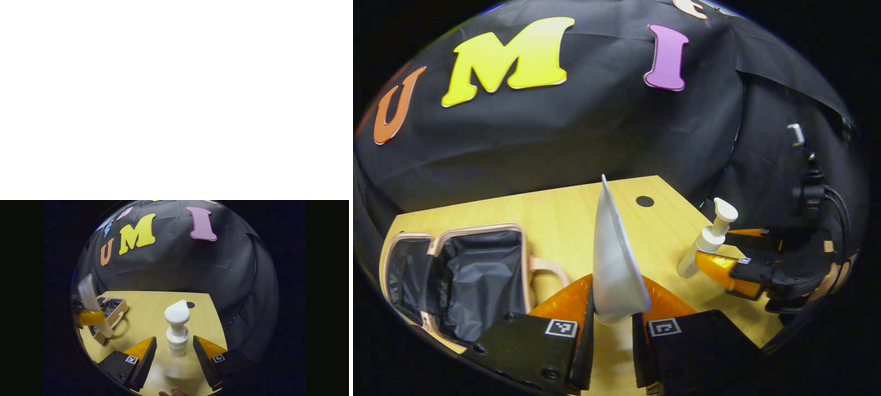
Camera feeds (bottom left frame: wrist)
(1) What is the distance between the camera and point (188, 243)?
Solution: About 41.7 cm from the camera.
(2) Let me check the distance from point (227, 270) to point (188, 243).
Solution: About 32.6 cm.
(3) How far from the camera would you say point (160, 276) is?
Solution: I'd say 59.8 cm.
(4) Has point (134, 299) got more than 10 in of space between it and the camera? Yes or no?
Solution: Yes
